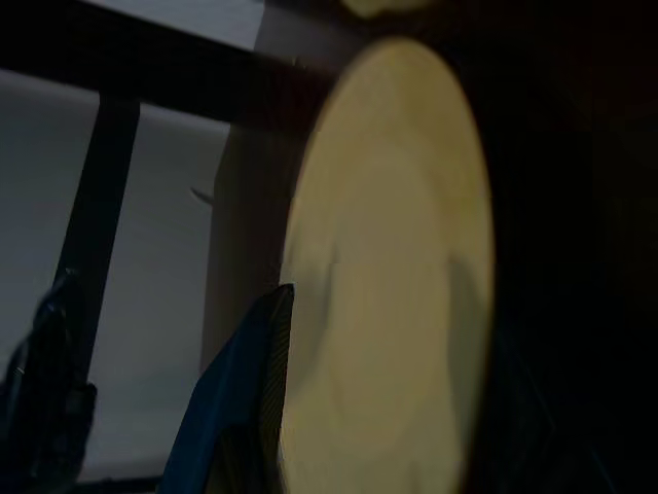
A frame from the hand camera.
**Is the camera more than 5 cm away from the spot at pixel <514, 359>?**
Yes.

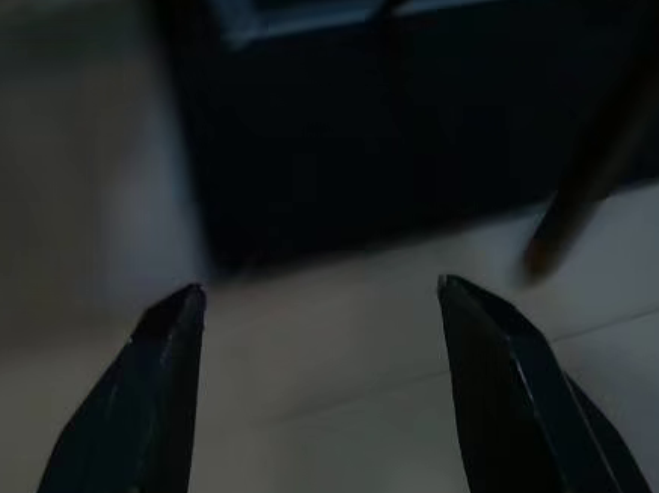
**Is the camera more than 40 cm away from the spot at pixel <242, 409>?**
Yes.

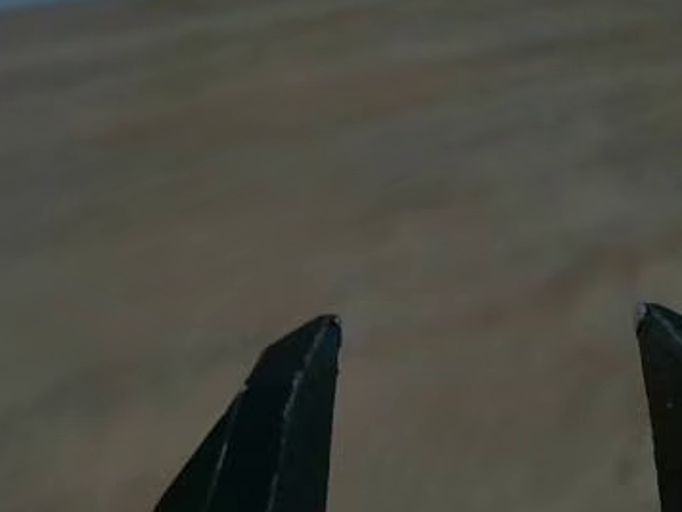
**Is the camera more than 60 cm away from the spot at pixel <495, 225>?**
No.

